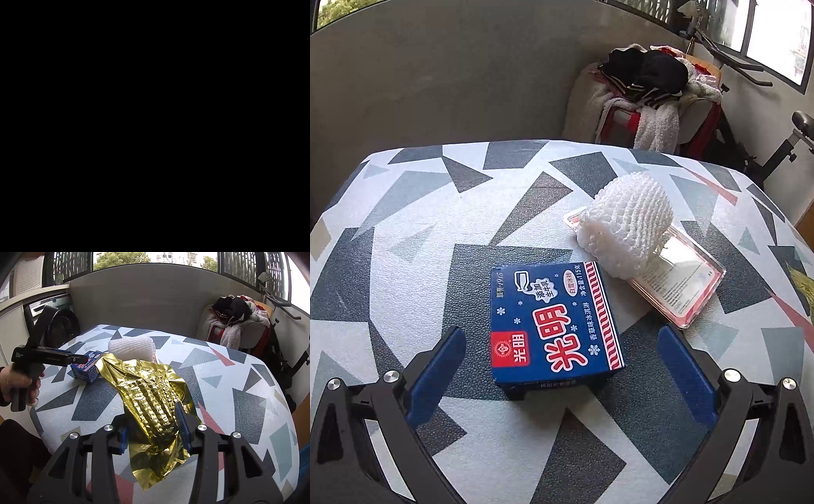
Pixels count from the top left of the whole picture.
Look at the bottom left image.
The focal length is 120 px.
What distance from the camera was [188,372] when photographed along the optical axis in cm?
30.3

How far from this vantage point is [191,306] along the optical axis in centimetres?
101.7

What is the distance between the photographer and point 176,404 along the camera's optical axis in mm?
111

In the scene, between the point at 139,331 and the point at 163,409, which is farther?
the point at 139,331

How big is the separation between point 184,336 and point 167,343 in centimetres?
91.2

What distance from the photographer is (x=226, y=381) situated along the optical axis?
273 mm

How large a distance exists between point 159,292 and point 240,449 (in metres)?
1.212

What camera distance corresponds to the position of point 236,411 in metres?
0.200

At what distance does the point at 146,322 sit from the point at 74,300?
32.65 inches

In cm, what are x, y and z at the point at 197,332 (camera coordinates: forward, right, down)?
(114.9, 45.1, -46.7)

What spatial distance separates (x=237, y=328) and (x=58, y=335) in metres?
1.448

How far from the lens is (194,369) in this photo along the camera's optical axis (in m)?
0.311

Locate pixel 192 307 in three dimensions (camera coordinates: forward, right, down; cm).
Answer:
(102.5, 37.8, -69.6)

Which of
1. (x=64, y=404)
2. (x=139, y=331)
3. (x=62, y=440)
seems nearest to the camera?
(x=62, y=440)

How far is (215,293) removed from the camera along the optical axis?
900mm

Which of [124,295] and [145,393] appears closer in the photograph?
[145,393]

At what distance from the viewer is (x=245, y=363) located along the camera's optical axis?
1.127 feet

